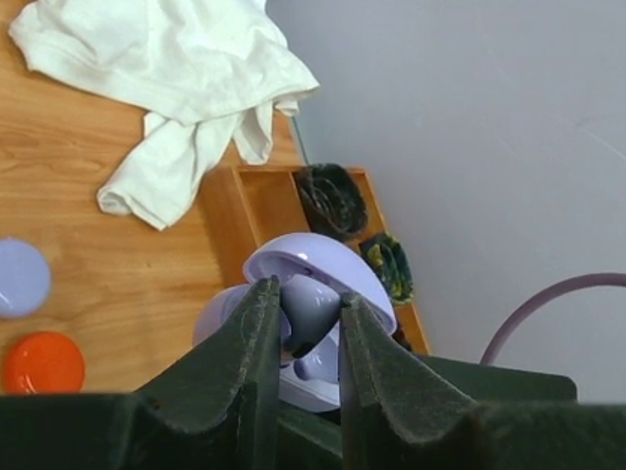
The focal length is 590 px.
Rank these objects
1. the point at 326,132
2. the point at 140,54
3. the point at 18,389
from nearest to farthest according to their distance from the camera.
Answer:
1. the point at 18,389
2. the point at 140,54
3. the point at 326,132

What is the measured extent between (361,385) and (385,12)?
2.383 ft

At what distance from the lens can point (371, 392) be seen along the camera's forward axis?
83 millimetres

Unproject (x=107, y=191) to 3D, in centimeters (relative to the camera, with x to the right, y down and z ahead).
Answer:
(-15.3, -3.2, 43.4)

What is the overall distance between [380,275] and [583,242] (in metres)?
0.219

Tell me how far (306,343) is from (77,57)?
0.376m

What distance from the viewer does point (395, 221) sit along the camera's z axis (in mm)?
744

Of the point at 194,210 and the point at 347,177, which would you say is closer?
the point at 194,210

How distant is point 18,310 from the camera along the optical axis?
0.347 m

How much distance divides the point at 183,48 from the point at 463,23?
0.342 m

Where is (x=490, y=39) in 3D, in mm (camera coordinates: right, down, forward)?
(204, -224, 670)

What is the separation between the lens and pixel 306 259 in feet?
0.497

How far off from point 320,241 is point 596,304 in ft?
1.819

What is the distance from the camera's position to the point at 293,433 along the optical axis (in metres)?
0.163

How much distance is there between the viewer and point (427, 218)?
0.720 m

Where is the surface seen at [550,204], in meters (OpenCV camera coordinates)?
(0.260, -0.033, 0.641)

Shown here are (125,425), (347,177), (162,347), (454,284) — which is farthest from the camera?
(454,284)

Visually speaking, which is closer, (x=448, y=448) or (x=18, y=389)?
(x=448, y=448)

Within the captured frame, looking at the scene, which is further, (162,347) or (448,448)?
(162,347)

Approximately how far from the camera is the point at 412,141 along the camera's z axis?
0.727 m

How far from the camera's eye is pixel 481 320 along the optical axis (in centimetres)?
68.8

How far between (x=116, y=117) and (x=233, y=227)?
5.28 inches

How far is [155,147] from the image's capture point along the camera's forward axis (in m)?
0.500
